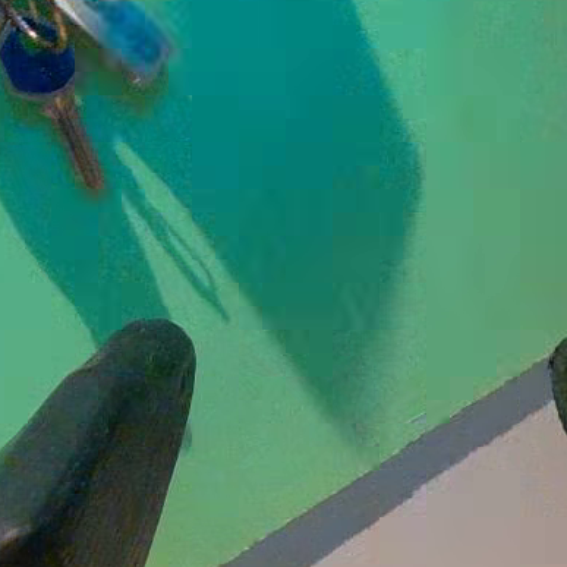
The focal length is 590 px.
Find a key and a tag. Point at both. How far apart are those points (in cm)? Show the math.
Key: at (41, 72), depth ≈ 14.9 cm
Tag: at (93, 5), depth ≈ 14.9 cm
Difference in the image plane ≈ 2.2 cm
Depth difference = 14.9 - 14.9 = 0.0 cm
Straight-line distance = √(difference in the image plane² + depth difference²) = √(2.2² + 0.0²) = 2.2 cm
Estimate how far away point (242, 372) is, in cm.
23.5
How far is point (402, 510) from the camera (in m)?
0.344
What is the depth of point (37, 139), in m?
0.168
